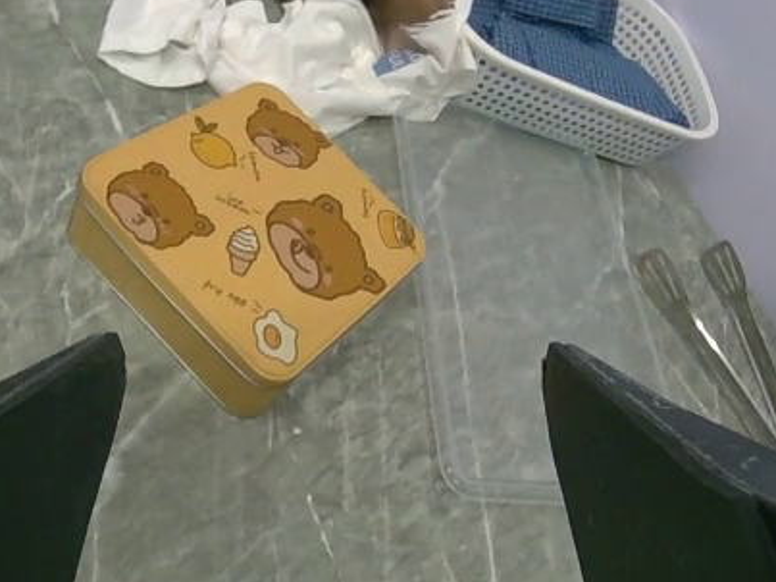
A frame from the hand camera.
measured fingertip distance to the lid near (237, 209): 35.3 cm
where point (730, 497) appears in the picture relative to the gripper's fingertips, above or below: below
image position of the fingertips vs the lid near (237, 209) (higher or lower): lower
